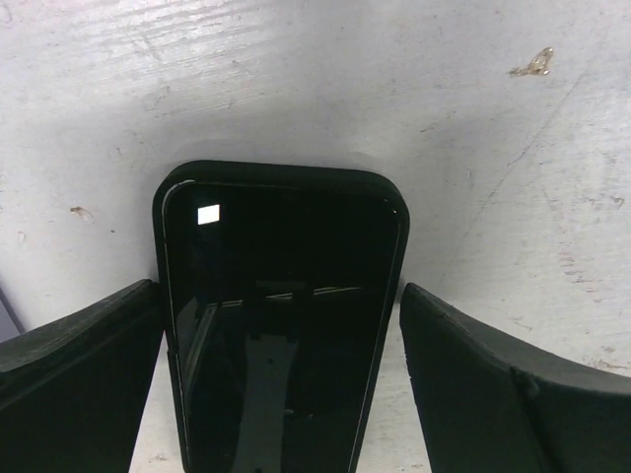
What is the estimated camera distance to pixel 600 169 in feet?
0.435

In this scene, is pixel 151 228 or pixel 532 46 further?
pixel 151 228

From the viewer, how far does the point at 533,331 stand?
6.44 inches

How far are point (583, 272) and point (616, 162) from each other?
1.57 inches

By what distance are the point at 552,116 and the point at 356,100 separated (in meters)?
0.056

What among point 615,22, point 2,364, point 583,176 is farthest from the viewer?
point 583,176

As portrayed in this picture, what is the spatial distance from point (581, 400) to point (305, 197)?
8.5 centimetres

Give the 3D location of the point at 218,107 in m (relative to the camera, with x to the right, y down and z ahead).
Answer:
(-0.028, -0.036, 0.120)

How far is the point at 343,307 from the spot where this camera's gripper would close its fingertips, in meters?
0.023

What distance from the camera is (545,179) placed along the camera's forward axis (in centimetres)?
13.3

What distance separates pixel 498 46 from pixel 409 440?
0.539 feet

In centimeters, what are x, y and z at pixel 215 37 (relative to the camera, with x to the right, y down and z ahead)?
(-2.6, -5.2, 11.1)

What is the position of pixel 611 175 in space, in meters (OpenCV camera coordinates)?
(0.090, -0.018, 0.134)

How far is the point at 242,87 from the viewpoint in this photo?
0.385ft

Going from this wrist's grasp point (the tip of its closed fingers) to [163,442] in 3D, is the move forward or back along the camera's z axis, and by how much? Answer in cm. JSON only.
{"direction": "forward", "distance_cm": 4.4}

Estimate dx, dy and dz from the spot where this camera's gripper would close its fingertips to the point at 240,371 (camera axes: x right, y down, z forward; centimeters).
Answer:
(-1.5, 3.0, 0.5)

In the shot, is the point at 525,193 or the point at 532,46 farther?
the point at 525,193

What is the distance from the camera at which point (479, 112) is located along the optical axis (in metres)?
0.123

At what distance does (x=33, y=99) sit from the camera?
116 millimetres

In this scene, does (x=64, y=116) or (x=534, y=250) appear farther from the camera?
(x=534, y=250)

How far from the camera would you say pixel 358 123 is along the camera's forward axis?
0.123 metres

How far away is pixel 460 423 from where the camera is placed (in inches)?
3.64

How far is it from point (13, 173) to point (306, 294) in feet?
0.326

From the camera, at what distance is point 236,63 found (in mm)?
114

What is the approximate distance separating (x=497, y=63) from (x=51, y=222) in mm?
143

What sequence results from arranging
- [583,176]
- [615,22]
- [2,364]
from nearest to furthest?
[2,364]
[615,22]
[583,176]

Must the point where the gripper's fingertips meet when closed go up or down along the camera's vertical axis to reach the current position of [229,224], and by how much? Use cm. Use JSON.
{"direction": "up", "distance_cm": 2.2}
